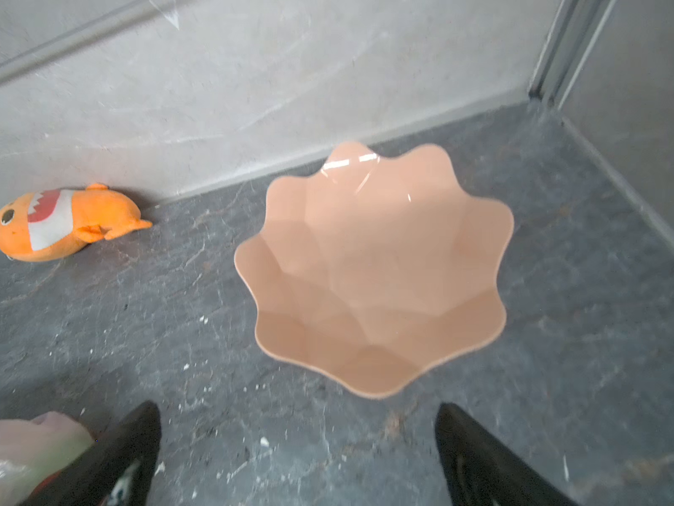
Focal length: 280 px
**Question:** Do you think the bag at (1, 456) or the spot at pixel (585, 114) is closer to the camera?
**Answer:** The bag at (1, 456), by the look of it.

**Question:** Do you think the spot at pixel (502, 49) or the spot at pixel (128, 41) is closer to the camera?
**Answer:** The spot at pixel (128, 41), by the look of it.

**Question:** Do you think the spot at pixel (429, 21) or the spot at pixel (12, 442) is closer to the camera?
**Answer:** The spot at pixel (12, 442), by the look of it.

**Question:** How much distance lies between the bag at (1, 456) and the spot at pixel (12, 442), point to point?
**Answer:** About 1.2 cm apart.

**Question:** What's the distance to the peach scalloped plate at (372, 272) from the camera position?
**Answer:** Roughly 33.3 cm.

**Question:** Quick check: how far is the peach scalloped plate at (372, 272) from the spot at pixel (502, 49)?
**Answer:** Roughly 29.9 cm.

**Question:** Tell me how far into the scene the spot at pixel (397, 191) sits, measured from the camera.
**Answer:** About 34.6 cm from the camera.

